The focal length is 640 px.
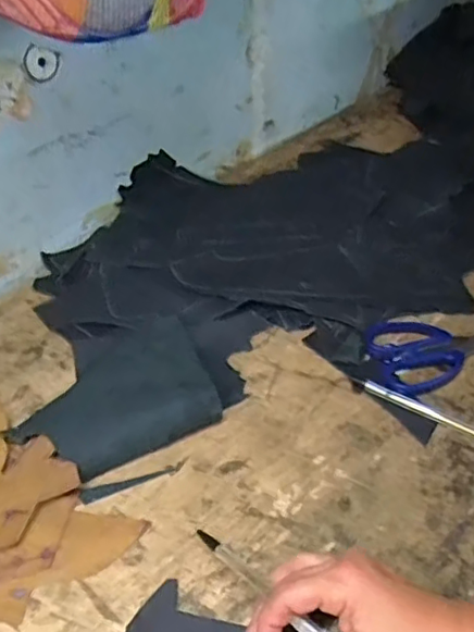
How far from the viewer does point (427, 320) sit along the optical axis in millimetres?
601

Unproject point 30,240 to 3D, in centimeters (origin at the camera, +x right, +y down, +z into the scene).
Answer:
(-20.6, -7.5, 66.5)

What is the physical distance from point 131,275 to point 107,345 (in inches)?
3.42

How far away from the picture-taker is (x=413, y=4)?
0.95m

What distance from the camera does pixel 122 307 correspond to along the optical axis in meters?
0.61

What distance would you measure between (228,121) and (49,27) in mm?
400

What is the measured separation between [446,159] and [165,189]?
0.34m

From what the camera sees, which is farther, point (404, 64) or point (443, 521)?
point (404, 64)

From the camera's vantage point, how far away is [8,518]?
458 mm

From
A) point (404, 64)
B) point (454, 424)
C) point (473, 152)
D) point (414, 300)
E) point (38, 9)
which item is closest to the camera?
point (38, 9)

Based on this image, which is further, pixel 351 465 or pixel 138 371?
pixel 138 371

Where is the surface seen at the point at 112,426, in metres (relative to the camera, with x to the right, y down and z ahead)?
(-0.096, 0.086, 0.503)

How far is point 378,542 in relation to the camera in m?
0.44

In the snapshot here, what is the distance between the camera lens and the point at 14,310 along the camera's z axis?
24.89 inches

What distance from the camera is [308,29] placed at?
0.81 metres

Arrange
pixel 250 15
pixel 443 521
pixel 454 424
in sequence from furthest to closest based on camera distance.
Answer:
1. pixel 250 15
2. pixel 454 424
3. pixel 443 521

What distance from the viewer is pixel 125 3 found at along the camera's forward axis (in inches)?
16.89

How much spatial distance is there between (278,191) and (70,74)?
0.793 ft

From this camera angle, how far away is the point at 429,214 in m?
0.69

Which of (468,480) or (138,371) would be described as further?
(138,371)

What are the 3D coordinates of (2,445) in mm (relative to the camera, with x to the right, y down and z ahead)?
(-180, 100, 505)

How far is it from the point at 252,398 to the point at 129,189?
29.8 centimetres

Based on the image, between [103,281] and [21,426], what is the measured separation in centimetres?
17.1
